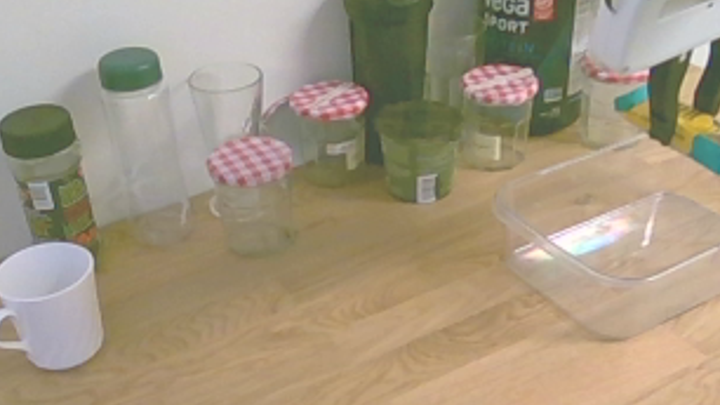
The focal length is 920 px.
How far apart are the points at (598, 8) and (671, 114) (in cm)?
12.8
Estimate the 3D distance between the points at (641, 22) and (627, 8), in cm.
1.6
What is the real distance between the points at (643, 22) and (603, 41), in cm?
3.0
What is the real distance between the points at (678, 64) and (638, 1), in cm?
9.4
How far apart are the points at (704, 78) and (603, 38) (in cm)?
14.2
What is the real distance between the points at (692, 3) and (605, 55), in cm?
6.8
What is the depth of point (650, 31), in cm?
64.3
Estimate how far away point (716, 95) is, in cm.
73.8
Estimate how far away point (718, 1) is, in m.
0.655
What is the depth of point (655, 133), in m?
0.761
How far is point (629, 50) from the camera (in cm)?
64.5
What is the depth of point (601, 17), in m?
0.648
